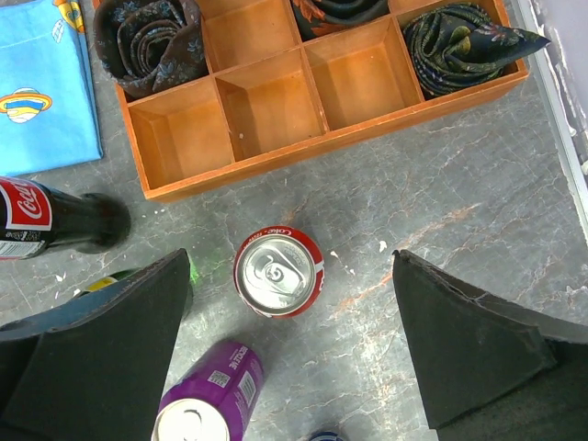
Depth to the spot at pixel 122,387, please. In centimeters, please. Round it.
9cm
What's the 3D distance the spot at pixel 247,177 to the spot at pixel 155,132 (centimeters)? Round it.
10cm
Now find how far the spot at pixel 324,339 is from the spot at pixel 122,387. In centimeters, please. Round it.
27cm
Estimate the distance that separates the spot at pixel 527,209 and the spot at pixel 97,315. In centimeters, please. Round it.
37cm
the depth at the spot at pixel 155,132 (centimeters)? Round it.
36cm
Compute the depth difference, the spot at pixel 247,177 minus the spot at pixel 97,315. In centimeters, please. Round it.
27cm
